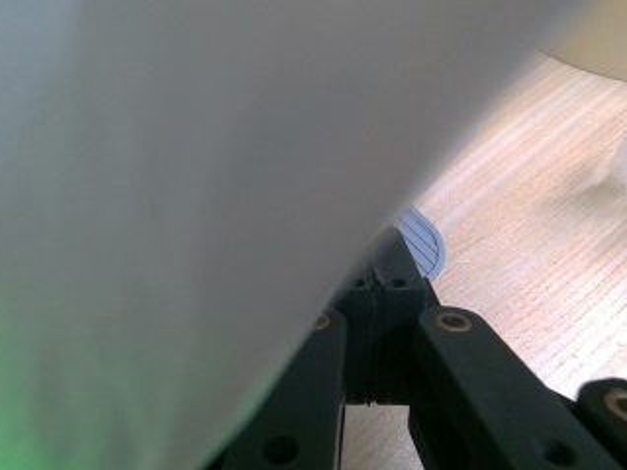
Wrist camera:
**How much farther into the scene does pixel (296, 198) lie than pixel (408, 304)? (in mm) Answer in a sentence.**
My estimate is 66 mm.

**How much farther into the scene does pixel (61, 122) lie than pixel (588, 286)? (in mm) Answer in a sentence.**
My estimate is 26 mm.

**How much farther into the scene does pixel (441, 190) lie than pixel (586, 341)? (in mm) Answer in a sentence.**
My estimate is 26 mm.

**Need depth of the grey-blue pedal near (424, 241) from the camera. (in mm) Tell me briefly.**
Close to 121 mm.

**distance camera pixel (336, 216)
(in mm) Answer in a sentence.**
It's about 140 mm away.

